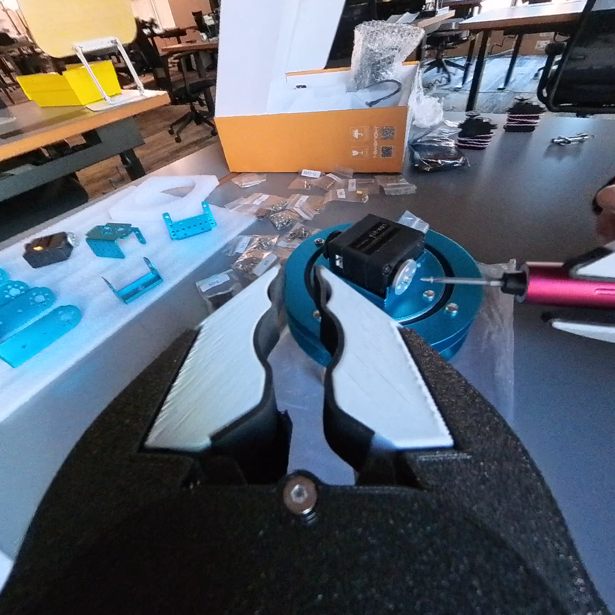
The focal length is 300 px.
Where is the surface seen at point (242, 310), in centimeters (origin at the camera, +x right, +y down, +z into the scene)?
(-2.1, 0.0, 10.2)

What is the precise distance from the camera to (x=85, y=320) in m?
0.292

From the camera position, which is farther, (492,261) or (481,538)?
(492,261)

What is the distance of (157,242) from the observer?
0.375 m

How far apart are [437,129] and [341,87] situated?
0.215 meters

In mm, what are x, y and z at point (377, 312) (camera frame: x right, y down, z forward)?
(24, 1, 102)

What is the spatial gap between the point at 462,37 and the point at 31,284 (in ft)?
15.773

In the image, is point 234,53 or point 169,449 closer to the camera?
point 169,449

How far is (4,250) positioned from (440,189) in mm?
585

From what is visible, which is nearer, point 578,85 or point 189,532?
point 189,532

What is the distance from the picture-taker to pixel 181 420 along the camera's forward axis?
0.225 feet

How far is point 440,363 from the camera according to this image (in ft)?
0.274

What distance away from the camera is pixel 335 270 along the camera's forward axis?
0.186m

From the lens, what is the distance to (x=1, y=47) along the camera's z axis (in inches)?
153.74

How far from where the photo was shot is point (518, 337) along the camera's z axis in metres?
0.233

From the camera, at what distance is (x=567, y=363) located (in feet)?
0.705

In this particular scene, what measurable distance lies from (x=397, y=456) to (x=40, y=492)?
24.0 cm
